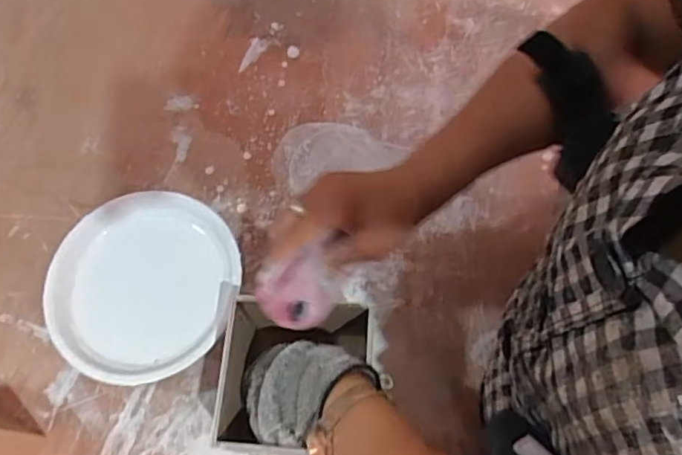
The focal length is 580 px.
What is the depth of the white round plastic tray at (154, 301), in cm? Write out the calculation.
Edge pixels: (42, 290), (240, 288)
Real size ≈ 17.8 cm
Size in the image = √((240 - 42)² + (290 - 288)²) = 198 px
Distance = focal length × real size / size in the image = 580 × 17.8 / 198 = 52.1 cm
